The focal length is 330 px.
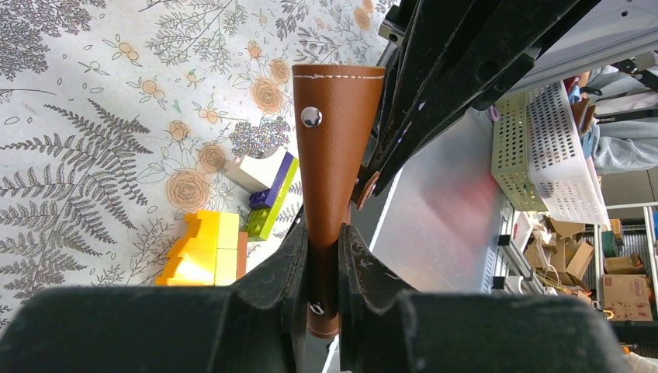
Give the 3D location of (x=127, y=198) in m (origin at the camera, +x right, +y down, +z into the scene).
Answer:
(-0.167, 0.007, 0.273)

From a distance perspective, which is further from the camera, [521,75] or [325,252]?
[521,75]

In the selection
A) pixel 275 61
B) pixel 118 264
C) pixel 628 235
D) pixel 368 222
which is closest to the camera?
pixel 118 264

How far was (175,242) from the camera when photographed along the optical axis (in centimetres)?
29.4

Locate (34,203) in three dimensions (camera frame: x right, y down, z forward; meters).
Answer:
(-0.208, 0.010, 0.232)

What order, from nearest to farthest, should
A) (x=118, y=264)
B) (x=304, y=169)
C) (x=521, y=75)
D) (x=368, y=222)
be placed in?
(x=304, y=169), (x=521, y=75), (x=118, y=264), (x=368, y=222)

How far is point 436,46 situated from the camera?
0.448 feet

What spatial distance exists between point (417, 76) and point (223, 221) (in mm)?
213

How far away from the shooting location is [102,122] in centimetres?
26.8

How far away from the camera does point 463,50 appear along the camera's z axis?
0.14 meters

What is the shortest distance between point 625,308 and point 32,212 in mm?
4304

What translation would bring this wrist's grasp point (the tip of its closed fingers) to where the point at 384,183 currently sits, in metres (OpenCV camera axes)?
(0.030, -0.022, 0.020)

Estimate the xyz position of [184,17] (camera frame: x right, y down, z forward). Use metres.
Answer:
(-0.146, -0.172, 0.330)

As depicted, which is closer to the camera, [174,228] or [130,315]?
[130,315]

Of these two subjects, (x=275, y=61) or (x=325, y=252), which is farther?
(x=275, y=61)

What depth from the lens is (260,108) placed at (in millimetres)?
378

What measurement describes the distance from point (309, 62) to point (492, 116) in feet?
2.04

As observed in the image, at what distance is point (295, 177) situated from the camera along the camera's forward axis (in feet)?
1.30

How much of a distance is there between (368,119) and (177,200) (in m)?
0.24

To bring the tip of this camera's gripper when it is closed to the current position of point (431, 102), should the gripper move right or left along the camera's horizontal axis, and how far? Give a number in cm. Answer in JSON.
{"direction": "right", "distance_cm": 4.7}

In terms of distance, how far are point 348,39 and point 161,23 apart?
0.28 m

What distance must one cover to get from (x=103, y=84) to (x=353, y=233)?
266 mm

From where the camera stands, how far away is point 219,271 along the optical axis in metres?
0.28

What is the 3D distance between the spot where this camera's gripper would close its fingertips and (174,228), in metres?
0.20

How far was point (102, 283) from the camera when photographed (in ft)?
0.83

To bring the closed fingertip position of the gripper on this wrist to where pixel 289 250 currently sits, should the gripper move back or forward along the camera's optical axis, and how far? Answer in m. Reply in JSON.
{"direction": "back", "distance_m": 0.043}

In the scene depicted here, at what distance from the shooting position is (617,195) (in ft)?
12.65
